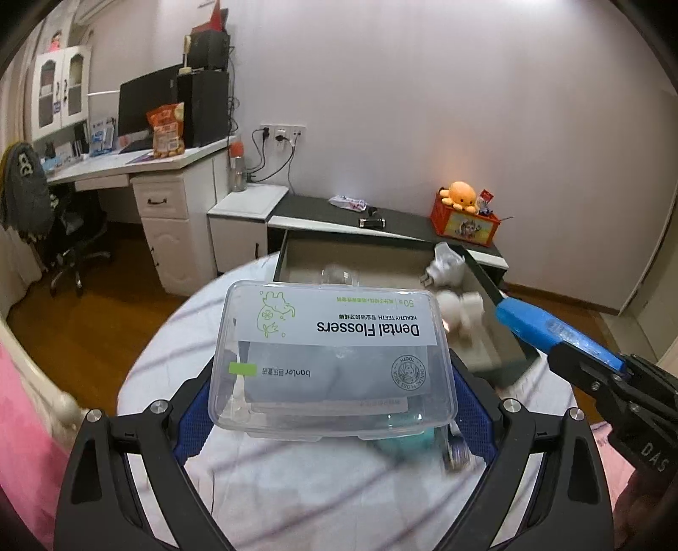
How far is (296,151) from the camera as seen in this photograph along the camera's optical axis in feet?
4.080

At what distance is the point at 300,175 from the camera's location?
52.03 inches

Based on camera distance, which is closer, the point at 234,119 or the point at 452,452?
the point at 452,452

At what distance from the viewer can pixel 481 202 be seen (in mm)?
1214

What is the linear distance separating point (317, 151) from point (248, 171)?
1.315 feet

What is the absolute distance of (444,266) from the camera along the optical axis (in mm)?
356

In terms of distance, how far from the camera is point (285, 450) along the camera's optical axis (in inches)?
7.13

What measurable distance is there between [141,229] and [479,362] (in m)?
2.257

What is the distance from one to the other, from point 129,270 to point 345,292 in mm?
1797

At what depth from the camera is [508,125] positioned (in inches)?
38.35

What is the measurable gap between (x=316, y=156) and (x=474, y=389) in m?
1.359

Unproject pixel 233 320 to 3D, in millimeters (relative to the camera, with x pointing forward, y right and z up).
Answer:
(89, -36, -15)

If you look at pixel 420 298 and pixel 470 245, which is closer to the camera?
pixel 420 298

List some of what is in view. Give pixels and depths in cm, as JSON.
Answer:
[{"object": "dental flosser box", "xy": [333, 360], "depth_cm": 8.5}]

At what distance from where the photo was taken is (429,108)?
101.9cm

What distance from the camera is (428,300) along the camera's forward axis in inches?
4.12

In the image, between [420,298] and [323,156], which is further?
[323,156]

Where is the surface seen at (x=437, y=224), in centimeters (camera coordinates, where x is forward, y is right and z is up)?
(125.1, 53.8, 28.0)
